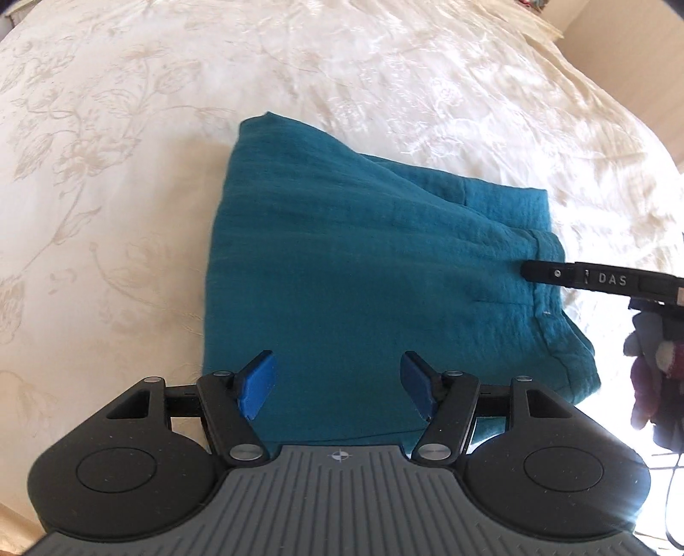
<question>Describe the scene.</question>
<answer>A folded teal cloth item, possibly a garment, lies on a cream fabric with a floral pattern. A black gripper with two blue-tipped fingers is in the foreground. Another black tool reaches in from the right and touches the teal cloth.</answer>
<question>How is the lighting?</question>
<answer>The scene is brightly and fairly evenly lit, with the pale fabric looking especially bright on the right.</answer>
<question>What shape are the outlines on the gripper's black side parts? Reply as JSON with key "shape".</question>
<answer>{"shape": "oval"}</answer>
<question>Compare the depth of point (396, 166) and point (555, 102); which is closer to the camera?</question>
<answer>point (396, 166)</answer>
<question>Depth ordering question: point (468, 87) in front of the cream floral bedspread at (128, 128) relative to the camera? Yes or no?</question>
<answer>no</answer>
